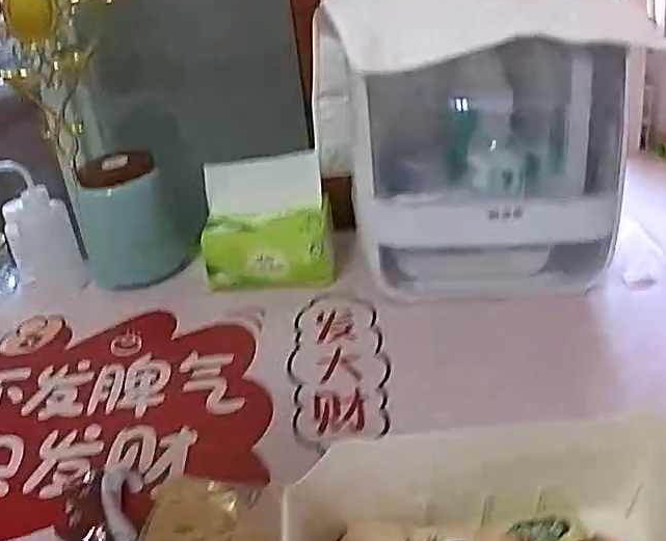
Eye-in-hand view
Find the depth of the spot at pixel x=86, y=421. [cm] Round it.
50 cm
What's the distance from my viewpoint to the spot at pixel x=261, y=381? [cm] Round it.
53 cm
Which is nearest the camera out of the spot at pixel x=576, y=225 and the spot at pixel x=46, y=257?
The spot at pixel x=576, y=225
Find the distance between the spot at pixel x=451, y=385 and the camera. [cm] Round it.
51 cm
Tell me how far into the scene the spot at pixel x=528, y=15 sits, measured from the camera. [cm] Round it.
48 cm
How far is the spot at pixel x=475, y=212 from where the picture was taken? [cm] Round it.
55 cm
